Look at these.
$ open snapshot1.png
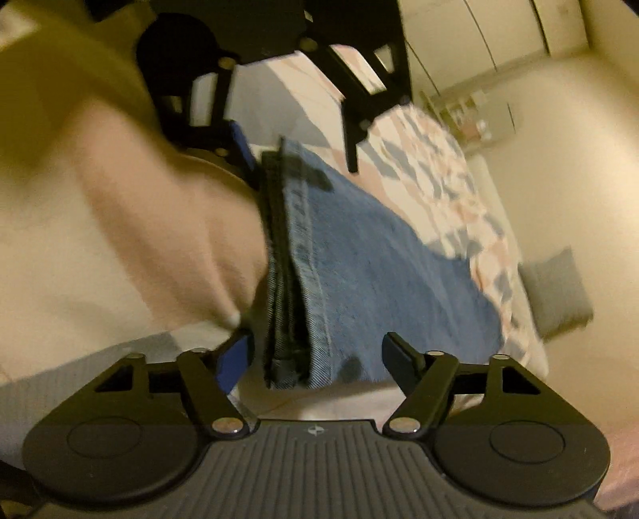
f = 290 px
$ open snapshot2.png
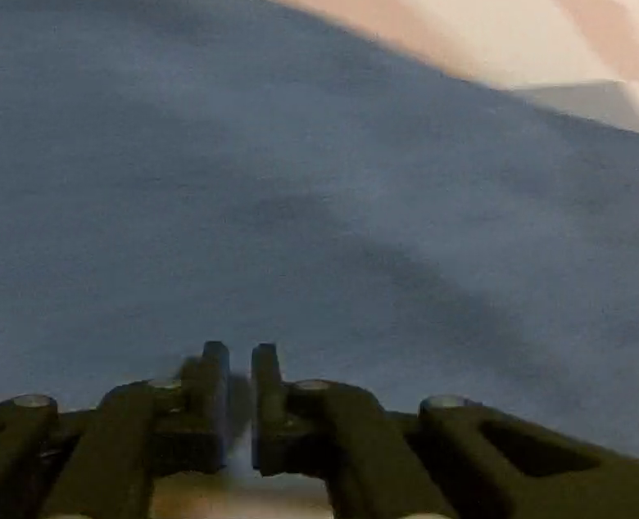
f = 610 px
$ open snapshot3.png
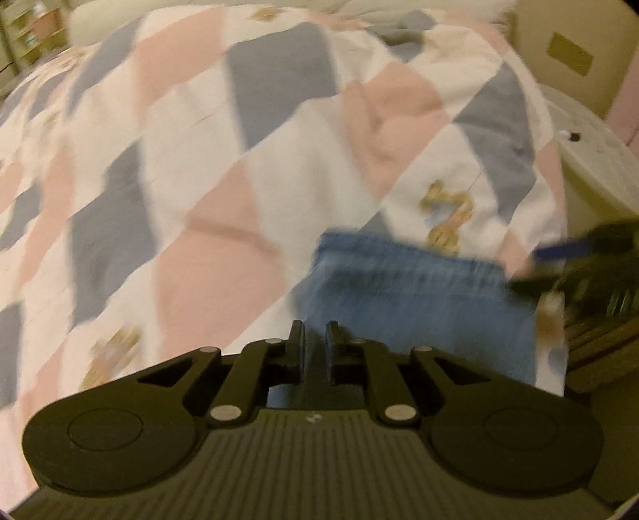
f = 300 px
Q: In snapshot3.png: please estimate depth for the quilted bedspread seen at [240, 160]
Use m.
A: It's roughly 0.25 m from the lens.
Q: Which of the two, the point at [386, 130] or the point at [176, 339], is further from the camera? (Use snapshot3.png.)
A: Probably the point at [386, 130].
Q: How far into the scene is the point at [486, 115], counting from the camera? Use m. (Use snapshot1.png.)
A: Estimated at 1.87 m.
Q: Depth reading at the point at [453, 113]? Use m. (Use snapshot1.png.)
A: Somewhere near 2.06 m.
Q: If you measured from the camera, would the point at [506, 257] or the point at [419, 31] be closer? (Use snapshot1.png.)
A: The point at [506, 257] sits closer.
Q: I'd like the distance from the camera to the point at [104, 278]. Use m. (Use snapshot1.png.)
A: The point at [104, 278] sits about 0.10 m away.
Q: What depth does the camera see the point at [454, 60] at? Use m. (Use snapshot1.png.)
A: Somewhere near 1.78 m.
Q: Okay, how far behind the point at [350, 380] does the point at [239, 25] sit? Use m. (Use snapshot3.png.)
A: About 0.18 m further away.
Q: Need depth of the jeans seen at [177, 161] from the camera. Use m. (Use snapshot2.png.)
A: About 0.18 m.
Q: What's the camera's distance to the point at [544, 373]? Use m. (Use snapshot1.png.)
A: Estimated at 1.09 m.
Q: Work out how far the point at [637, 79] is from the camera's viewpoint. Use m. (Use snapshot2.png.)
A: About 0.39 m.
